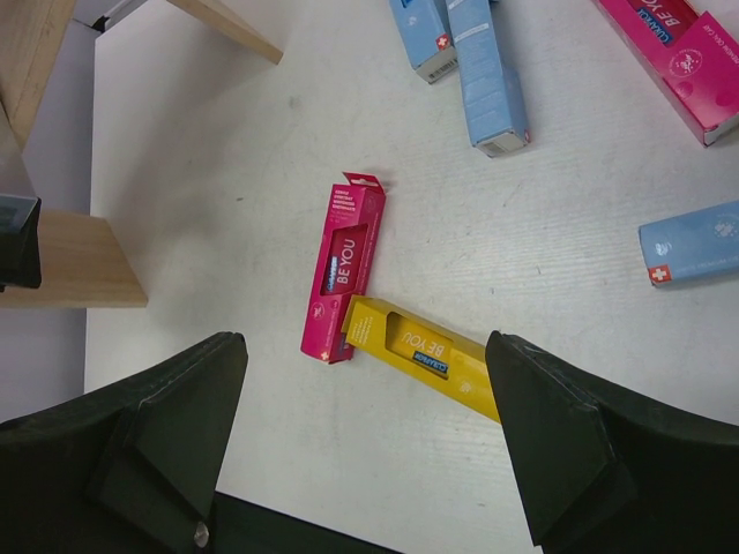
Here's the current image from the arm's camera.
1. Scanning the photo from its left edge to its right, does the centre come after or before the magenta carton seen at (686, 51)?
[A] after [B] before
[B]
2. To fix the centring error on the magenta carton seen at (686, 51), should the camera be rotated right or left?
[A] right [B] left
[A]
